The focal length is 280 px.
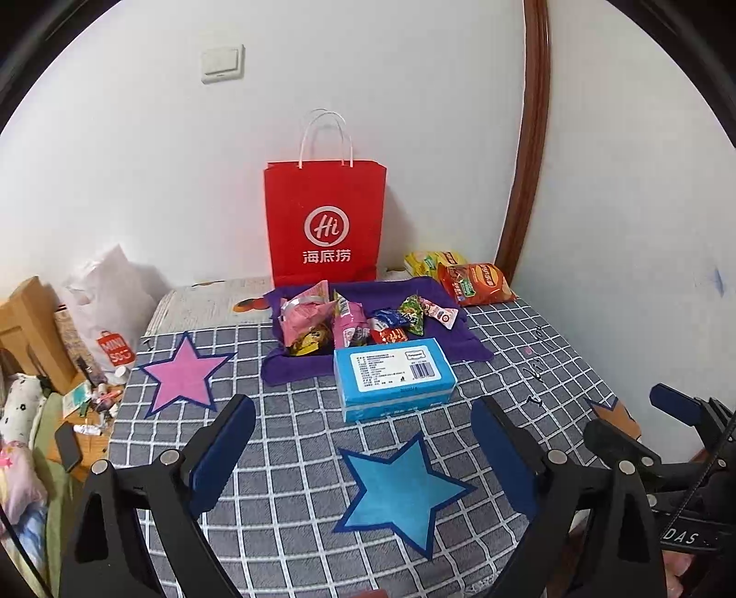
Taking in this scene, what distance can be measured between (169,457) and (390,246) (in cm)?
71.2

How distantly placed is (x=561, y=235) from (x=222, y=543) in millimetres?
945

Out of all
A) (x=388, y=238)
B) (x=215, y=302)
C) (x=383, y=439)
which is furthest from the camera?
(x=388, y=238)

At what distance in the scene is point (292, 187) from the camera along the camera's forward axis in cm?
45.0

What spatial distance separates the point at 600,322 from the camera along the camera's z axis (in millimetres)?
534

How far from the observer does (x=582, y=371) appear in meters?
0.46

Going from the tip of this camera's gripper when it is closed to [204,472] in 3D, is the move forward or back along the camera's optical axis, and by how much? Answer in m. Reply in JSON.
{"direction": "back", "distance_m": 0.065}

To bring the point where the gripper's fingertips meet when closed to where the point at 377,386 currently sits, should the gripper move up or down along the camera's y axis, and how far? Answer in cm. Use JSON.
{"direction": "down", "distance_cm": 4.9}

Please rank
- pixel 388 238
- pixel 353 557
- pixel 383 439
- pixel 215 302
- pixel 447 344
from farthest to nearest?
1. pixel 388 238
2. pixel 215 302
3. pixel 447 344
4. pixel 383 439
5. pixel 353 557

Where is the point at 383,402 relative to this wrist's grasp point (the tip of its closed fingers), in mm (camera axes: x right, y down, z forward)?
(26, 72, 224)

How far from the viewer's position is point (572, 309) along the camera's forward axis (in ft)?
2.05

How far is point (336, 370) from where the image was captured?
393mm

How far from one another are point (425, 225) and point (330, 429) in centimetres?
57.5

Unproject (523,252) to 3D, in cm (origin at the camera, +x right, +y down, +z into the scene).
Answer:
(50.9, -21.6, 78.2)

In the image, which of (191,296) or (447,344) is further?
(191,296)

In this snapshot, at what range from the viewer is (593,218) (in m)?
0.50

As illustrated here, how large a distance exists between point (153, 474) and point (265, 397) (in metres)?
0.34

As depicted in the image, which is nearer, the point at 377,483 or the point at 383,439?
the point at 377,483

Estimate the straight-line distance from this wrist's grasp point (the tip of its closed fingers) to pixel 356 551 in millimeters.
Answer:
230

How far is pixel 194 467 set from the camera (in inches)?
2.48

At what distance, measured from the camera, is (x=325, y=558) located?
21.5 centimetres

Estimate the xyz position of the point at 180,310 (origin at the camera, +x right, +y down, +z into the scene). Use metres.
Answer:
(-0.398, -0.021, 0.522)

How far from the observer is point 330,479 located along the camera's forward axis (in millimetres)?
295

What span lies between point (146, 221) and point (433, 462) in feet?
2.39

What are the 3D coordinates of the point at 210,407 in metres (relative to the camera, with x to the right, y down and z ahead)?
(-0.223, 0.128, 0.356)

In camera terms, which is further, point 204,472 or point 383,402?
point 383,402

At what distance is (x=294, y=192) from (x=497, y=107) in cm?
59.3
